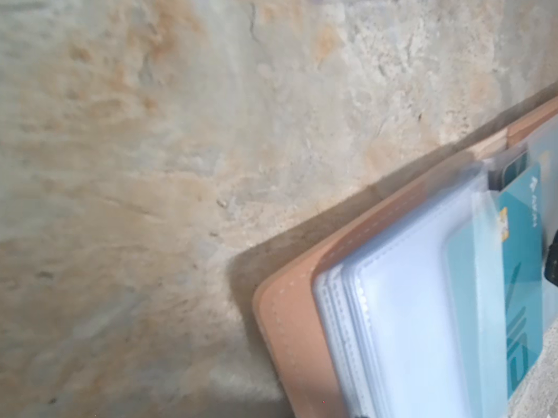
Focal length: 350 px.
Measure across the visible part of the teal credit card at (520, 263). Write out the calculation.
Physical span ≈ 8.4 cm
Opposite edges: (518, 176), (524, 377)
Span in pixels = √((524 − 518)² + (377 − 176)²) = 201 px
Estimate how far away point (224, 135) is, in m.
0.069
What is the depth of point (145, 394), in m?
0.070
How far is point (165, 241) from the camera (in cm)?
6.7
